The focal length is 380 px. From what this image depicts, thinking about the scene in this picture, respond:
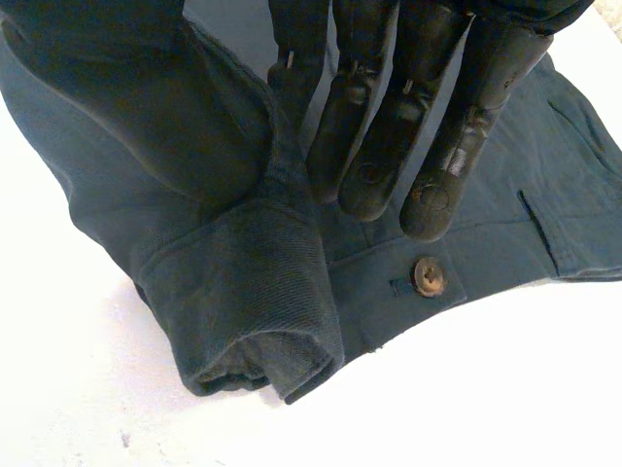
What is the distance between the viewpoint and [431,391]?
0.556 ft

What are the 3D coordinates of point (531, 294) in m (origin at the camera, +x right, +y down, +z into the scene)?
(0.134, 0.038, 0.227)

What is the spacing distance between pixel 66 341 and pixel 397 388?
0.415 feet

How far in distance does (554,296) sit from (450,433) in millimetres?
125

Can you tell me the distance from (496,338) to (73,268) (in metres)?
0.197

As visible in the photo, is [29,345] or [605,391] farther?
[605,391]

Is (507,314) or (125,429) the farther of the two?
(507,314)

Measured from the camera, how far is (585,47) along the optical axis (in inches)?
20.95

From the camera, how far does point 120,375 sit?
12.2 cm

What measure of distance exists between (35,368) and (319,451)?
0.322ft

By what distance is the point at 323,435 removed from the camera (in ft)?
0.465

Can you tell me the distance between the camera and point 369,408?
6.08 inches

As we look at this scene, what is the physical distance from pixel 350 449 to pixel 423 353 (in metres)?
0.055

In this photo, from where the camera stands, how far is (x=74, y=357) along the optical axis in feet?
0.392

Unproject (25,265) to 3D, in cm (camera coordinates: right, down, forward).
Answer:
(-9.3, 1.1, 12.5)

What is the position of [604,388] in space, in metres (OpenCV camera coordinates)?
(0.169, 0.090, 0.217)

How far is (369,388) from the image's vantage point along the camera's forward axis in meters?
0.158

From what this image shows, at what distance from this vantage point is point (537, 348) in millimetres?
209

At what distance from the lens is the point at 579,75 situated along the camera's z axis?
0.491m

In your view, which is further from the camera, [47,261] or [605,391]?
[605,391]

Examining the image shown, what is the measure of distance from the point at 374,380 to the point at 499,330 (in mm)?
87
